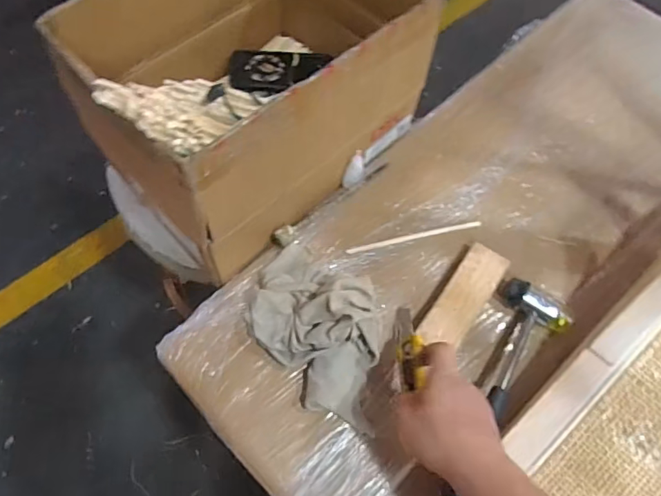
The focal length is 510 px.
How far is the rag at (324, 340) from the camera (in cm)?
62.4
